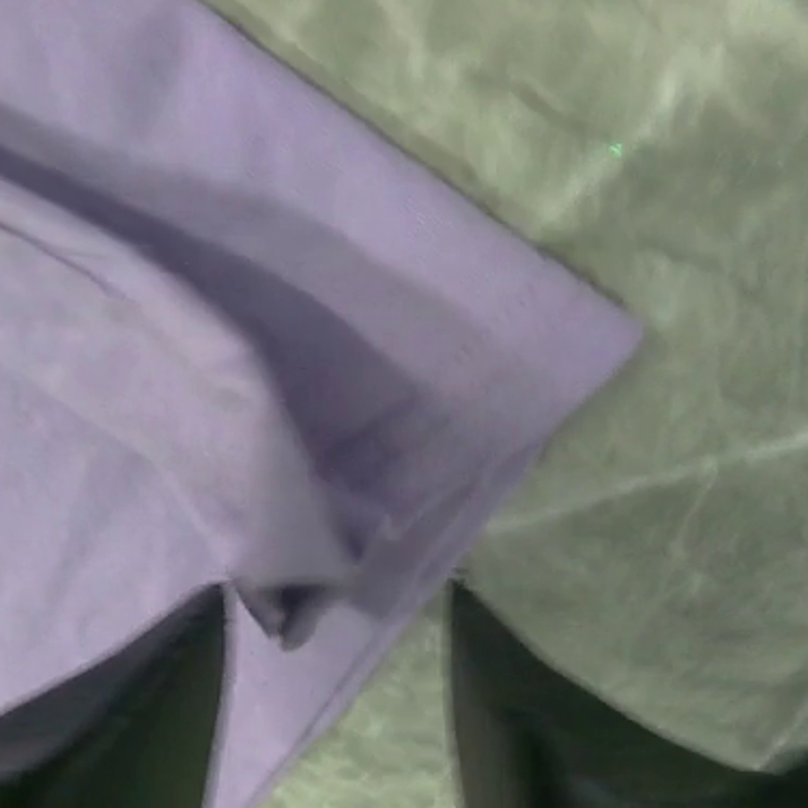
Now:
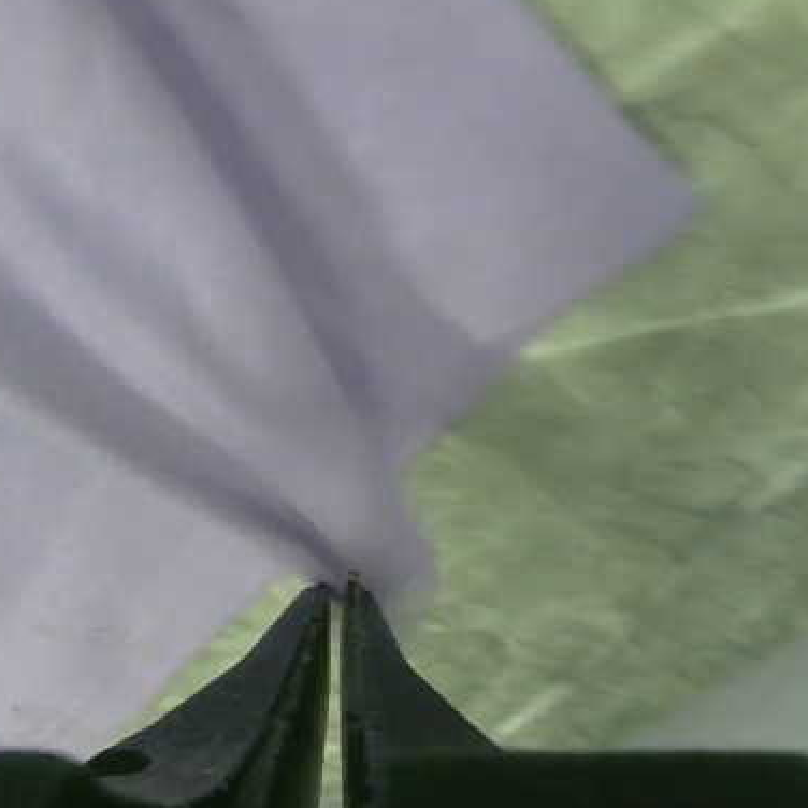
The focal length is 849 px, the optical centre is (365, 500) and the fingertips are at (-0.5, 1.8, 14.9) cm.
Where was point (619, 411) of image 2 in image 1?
[630, 581]
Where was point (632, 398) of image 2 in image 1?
[642, 566]
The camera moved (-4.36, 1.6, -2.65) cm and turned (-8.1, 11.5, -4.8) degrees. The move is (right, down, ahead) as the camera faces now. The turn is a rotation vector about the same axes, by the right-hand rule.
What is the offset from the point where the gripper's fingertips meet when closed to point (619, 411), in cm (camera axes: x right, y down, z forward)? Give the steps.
Same point in image 1: (630, 581)
Lens distortion: small
With the camera's turn undone = (630, 581) rotated by (8.1, -11.5, 4.8) degrees = (449, 474)
Shift in x = 449 - 619 = -170 px
Pixels from centre = 449 - 365 = 84 px
Depth = (focal length * move right - pixels from centre * move ahead) / shift = (849 * (-4.36) - 84 * (-2.65)) / (-170) = (-3701.64 - (-222.6)) / (-170) = -3479.04 / (-170) = 20.5 cm
Right of the camera = (x - centre x) * depth / focal length = (619 - 365) * 20.5 / 849 = 6.1 cm
Down from the camera = (y - centre y) * depth / focal length = (411 - 500) * 20.5 / 849 = -2.1 cm
Offset = (right, down, depth) - fingertips = (6.1, -2.1, 20.5) - (-0.5, 1.8, 14.9) = (6.6, -3.9, 5.6) cm
Between the fingers? no
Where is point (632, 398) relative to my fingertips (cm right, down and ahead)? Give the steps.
Same point in image 1: (642, 566)
Lens distortion: small
With the camera's turn undone = (642, 566) rotated by (8.1, -11.5, 4.8) degrees = (461, 460)
Shift in x = 461 - 632 = -171 px
Pixels from centre = 461 - 365 = 96 px
Depth = (focal length * move right - pixels from centre * move ahead) / shift = (849 * (-4.36) - 96 * (-2.65)) / (-171) = (-3701.64 - (-254.4)) / (-171) = -3447.24 / (-171) = 20.2 cm
Right of the camera = (x - centre x) * depth / focal length = (632 - 365) * 20.2 / 849 = 6.4 cm
Down from the camera = (y - centre y) * depth / focal length = (398 - 500) * 20.2 / 849 = -2.4 cm
Offset = (right, down, depth) - fingertips = (6.4, -2.4, 20.2) - (-0.5, 1.8, 14.9) = (6.9, -4.2, 5.3) cm
Between the fingers? no
